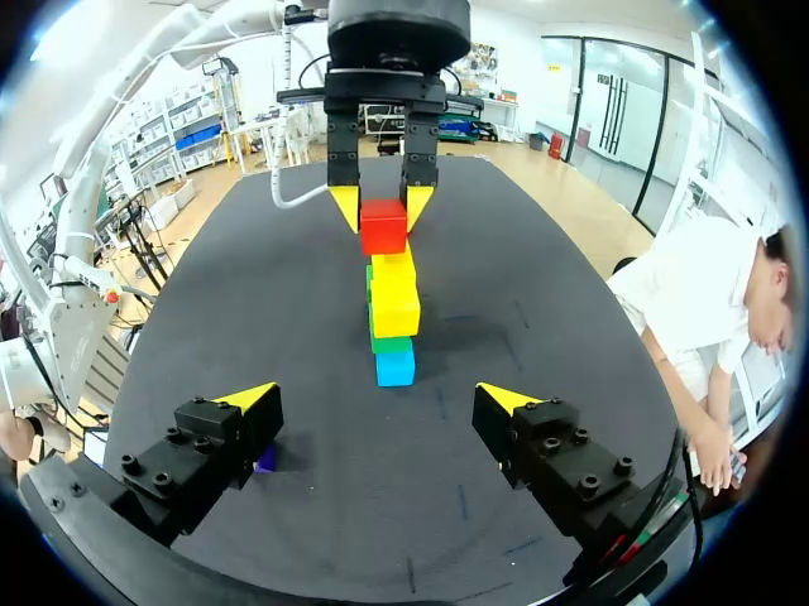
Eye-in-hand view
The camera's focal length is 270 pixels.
The distance between the lens and the red cube at (383, 217) is seventeen centimetres.
The distance from the camera to the yellow cube at (395, 297) is seventeen centimetres.
The red cube at (383, 217) has a width of three centimetres.
The real-world width of the yellow cube at (395, 297) is close to three centimetres.
